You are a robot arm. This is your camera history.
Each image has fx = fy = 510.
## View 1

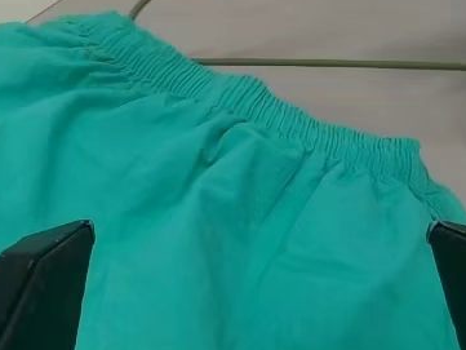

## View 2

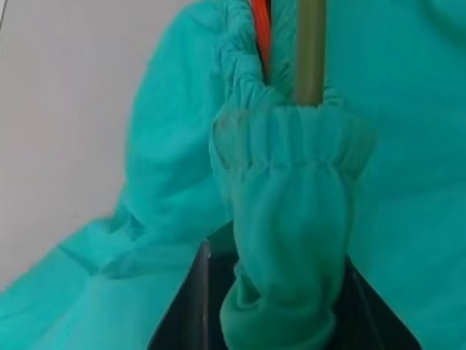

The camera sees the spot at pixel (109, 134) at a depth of eleven inches.
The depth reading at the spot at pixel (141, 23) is twelve inches.
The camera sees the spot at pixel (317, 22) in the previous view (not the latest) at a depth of sixteen inches.
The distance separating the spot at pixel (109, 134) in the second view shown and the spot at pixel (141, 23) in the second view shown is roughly three inches.
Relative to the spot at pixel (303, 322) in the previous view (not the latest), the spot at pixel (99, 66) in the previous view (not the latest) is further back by four inches.
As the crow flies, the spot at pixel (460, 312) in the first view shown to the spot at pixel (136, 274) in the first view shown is five inches.
